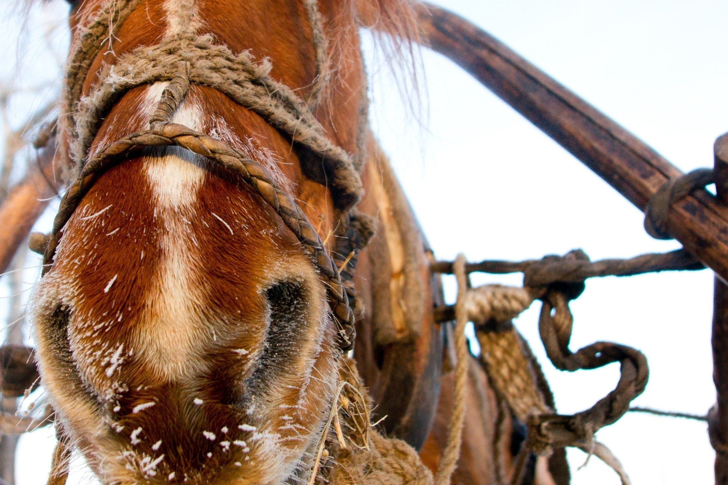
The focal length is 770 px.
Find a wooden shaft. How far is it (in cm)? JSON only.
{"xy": [614, 156], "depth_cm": 94.9}
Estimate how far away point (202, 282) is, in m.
0.50
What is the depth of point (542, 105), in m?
1.04
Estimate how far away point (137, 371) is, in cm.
49.1
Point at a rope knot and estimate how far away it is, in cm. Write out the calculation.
Position in the image: (671, 197)
Edge pixels: (646, 231), (704, 168)
Size in pixels = √((704 − 646)² + (231 − 168)²) = 86 px
Actual size ≈ 9.6 cm
Distance = focal length × actual size / size in pixels = 770 × 9.6 / 86 = 86.0 cm
